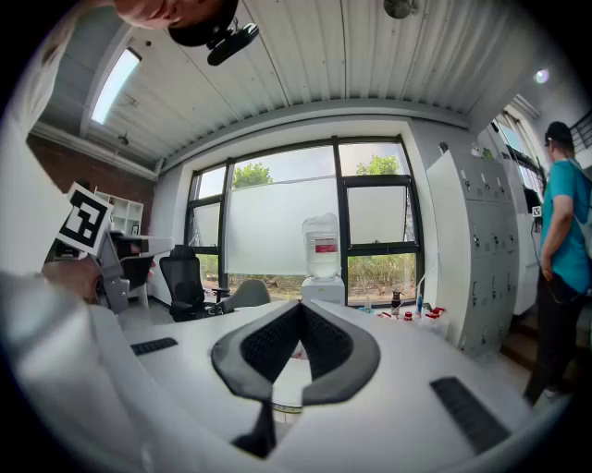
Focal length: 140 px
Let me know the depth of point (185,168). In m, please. 2.01
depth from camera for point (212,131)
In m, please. 1.69
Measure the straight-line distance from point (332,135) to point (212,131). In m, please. 1.84
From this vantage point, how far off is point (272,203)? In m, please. 1.83
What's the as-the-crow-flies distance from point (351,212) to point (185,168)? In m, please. 2.90
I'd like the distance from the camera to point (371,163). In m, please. 1.57
